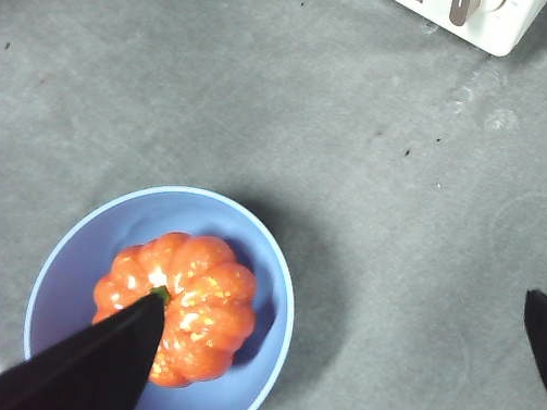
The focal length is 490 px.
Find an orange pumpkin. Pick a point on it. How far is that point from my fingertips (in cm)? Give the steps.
Where the fingertips would meet: pixel (347, 307), depth ~ 12.3 cm
Orange pumpkin: pixel (210, 317), depth ~ 24.3 cm
Forward = object depth - fingertip depth = 24.3 - 12.3 = 12.0 cm
Right of the fingertips ~ -6.7 cm
Down from the fingertips ~ 3.3 cm
Straight-line distance = sqrt(forward**2 + right**2 + down**2) = sqrt(12.0**2 + (-6.7)**2 + 3.3**2) = 14.1 cm
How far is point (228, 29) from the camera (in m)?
0.35
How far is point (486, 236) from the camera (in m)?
0.31
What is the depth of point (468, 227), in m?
0.31
